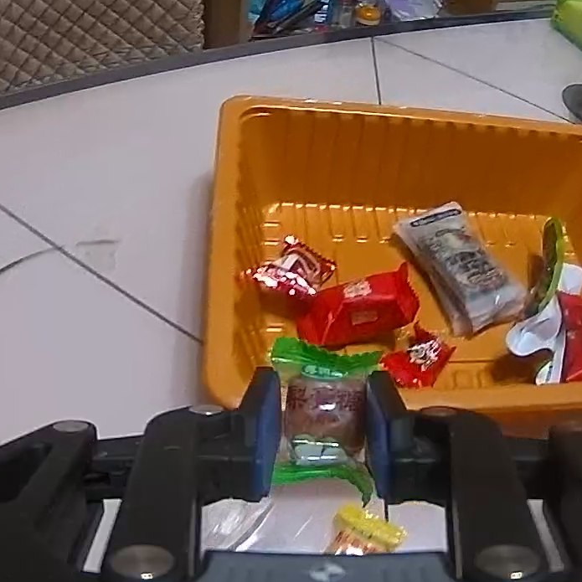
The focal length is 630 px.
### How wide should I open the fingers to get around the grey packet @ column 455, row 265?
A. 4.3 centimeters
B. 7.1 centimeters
A. 4.3 centimeters

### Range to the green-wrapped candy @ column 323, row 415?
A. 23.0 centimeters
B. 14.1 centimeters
B. 14.1 centimeters

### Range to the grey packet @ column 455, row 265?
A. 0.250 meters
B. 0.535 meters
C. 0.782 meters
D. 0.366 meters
D. 0.366 meters

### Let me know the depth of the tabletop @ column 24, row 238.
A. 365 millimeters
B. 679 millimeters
A. 365 millimeters

